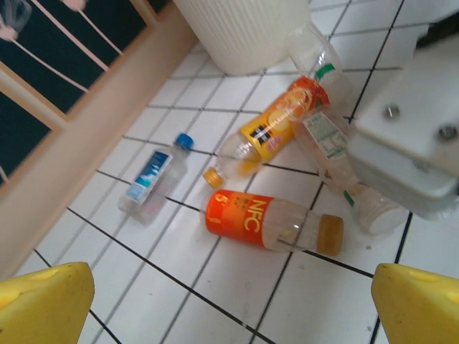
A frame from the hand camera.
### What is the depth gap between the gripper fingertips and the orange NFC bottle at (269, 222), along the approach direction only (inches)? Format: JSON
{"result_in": 6.8}

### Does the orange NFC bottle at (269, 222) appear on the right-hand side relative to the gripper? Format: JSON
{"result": true}

